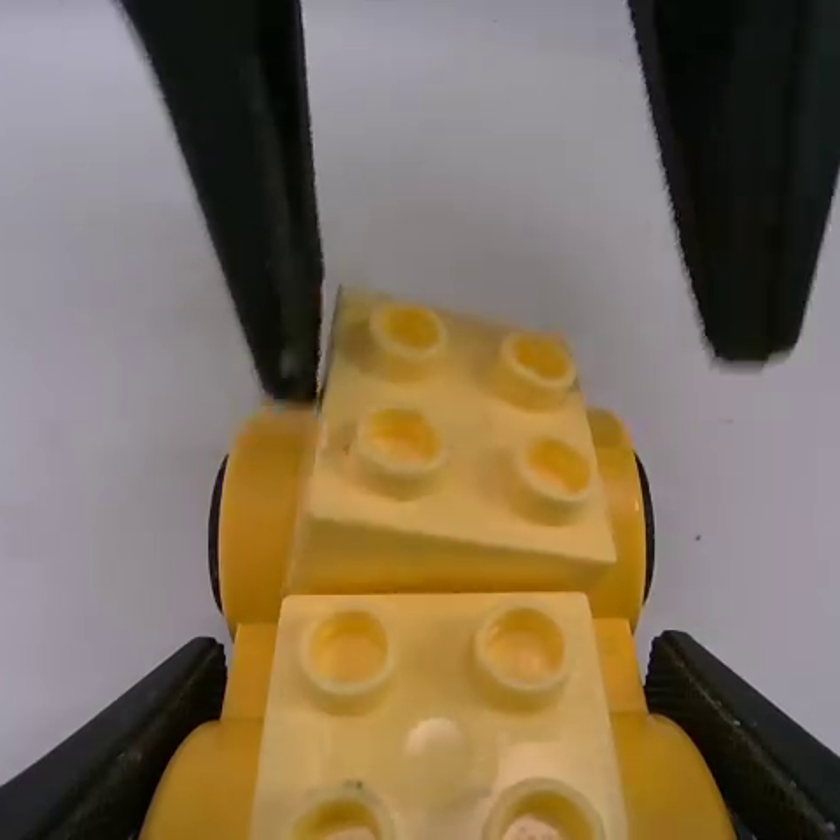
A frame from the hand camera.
What's the distance from the claw tips to the yellow blocks at x=441, y=751?
Around 38 millimetres to the yellow blocks at x=441, y=751.
